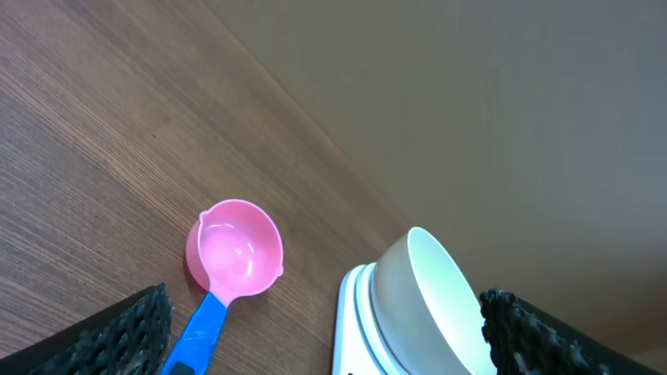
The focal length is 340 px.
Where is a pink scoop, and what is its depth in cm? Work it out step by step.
Position in the image: (235, 244)
Opposite edges: (212, 207), (255, 293)
Apparent size = sqrt((255 - 212)^2 + (293 - 207)^2) = 96 px
True size ≈ 7.3 cm
Distance = focal length * true size / apparent size = 340 * 7.3 / 96 = 25.9 cm
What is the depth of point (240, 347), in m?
0.246
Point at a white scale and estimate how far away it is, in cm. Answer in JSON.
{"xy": [365, 357], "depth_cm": 31.2}
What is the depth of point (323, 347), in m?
0.312
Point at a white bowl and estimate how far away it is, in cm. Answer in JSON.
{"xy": [429, 318], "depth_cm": 28.1}
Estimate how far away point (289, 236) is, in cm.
36.4
